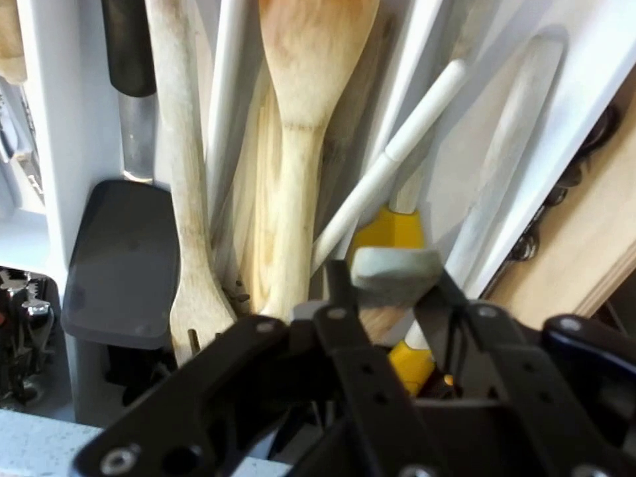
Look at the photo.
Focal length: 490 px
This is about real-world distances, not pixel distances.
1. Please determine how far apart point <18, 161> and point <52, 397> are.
Approximately 25.9 centimetres
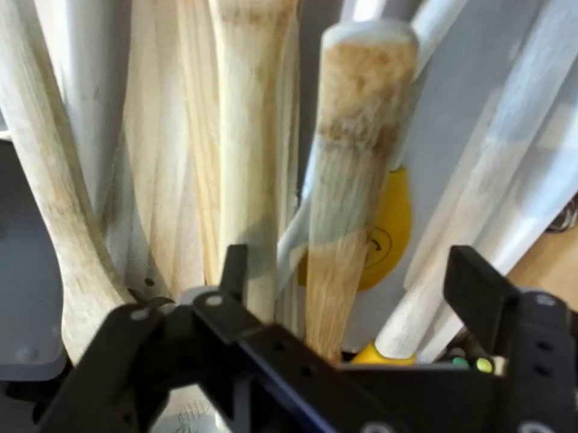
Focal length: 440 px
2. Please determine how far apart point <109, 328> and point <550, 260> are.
Approximately 19.5 centimetres
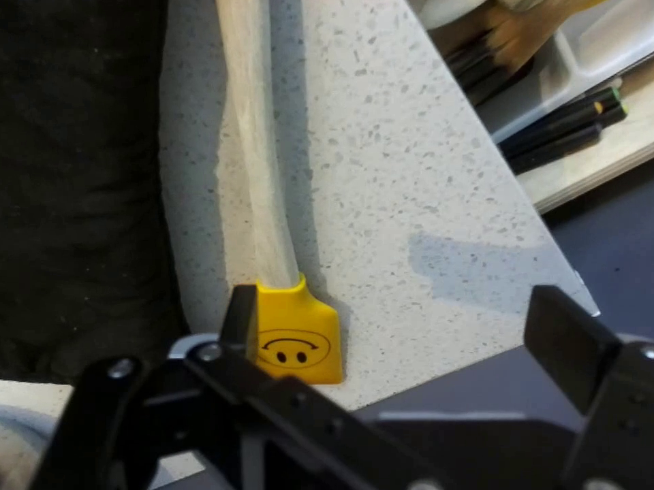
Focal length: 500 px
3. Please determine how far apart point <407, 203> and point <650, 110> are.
Approximately 19.0 centimetres
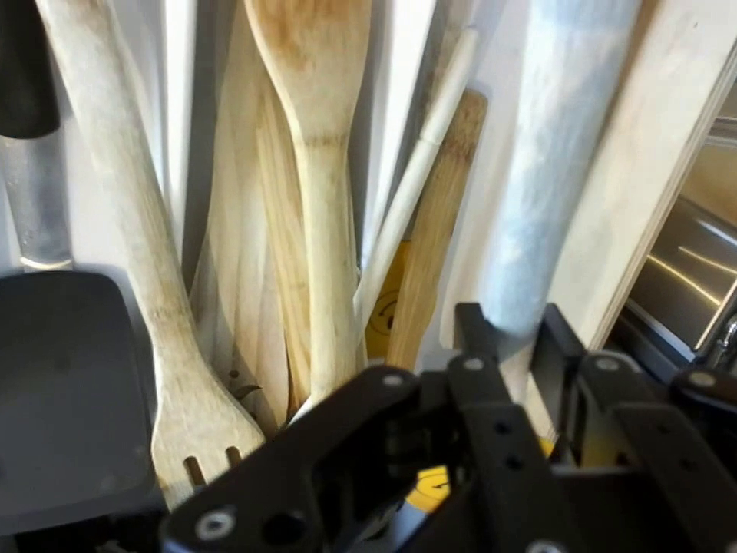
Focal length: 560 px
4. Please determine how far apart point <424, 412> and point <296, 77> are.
Approximately 16.0 centimetres
